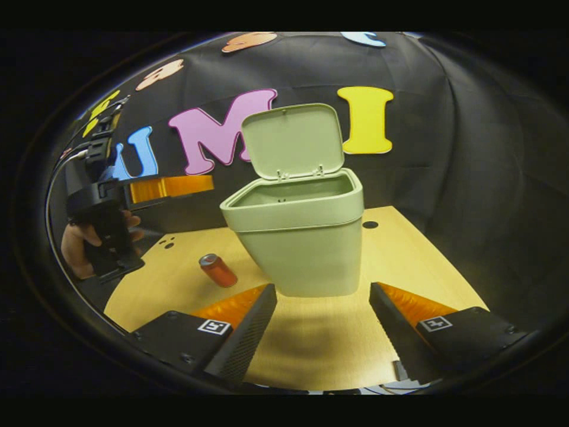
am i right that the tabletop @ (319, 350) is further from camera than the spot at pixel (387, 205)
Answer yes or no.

No.

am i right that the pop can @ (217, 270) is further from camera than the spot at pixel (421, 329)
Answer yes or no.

Yes.

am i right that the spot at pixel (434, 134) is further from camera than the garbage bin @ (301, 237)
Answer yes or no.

Yes.

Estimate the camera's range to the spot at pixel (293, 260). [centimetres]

27.4 centimetres.

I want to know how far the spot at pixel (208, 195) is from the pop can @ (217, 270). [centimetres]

38.0 centimetres.

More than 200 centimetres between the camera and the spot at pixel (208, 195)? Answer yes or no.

No.

